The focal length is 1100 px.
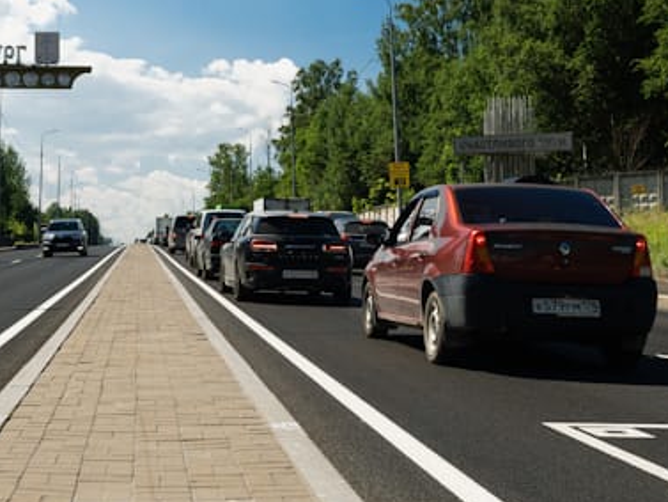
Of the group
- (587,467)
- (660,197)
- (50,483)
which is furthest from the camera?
(660,197)

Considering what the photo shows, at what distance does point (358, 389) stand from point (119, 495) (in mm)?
3966

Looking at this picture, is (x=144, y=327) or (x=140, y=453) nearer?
(x=140, y=453)

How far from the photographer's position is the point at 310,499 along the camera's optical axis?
4.82m

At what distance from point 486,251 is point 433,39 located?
7316 centimetres

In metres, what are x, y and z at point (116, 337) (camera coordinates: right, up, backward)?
(-2.34, -0.94, -11.71)

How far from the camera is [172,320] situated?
14.0m

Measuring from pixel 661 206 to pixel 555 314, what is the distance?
3076 centimetres

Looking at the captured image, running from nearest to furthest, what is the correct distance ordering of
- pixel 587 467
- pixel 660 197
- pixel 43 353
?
pixel 587 467 → pixel 43 353 → pixel 660 197

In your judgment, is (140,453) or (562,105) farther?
(562,105)

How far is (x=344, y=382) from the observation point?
8.96 meters

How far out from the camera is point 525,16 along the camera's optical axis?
56752 mm

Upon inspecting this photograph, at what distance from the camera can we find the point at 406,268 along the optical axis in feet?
36.8

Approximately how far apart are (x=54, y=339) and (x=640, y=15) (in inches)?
1865

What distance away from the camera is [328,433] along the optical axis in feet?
21.6

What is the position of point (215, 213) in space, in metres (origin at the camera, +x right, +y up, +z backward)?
(-3.00, 0.93, -27.64)

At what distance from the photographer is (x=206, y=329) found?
13.0 metres

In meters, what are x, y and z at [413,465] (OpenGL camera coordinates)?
(0.38, -1.07, -5.78)

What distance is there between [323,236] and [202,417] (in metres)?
11.6

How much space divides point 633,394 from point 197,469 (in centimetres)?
441

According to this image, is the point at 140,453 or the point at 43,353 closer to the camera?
the point at 140,453

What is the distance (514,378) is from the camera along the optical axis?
9.55 m

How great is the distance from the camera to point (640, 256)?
31.9ft
